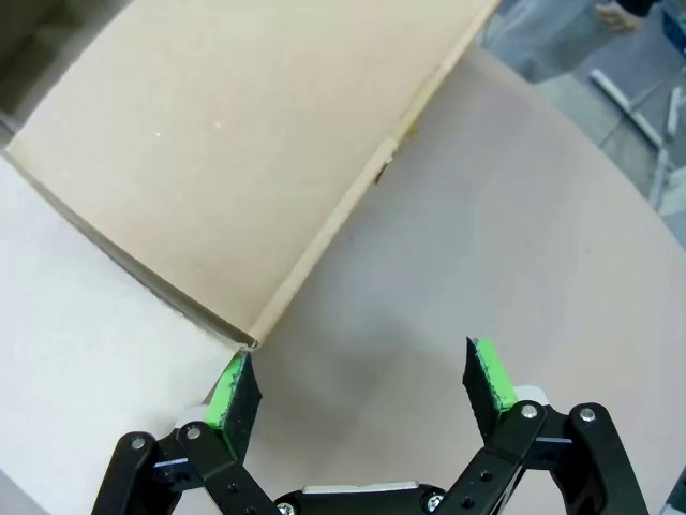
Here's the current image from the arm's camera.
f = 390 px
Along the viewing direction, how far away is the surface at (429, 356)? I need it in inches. 10.0 in
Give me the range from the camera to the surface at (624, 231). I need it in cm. 28.5 cm
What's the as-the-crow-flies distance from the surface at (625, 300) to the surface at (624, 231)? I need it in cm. 6.2 cm
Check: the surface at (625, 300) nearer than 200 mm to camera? no
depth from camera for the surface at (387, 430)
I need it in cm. 24.6 cm
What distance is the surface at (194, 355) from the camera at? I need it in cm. 13.2 cm
